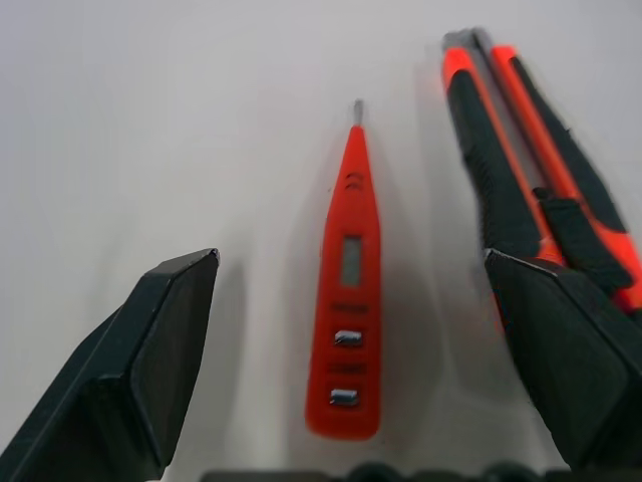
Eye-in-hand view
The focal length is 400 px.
1. Figure out whether the slim orange screwdriver or the orange-black utility knife is nearer the camera.
A) the slim orange screwdriver B) the orange-black utility knife
A
2. need width of the slim orange screwdriver
0.6 inches
3. need distance the orange-black utility knife to the slim orange screwdriver
A) 3.1 inches B) 1.5 inches C) 0.8 inches D) 0.4 inches
A
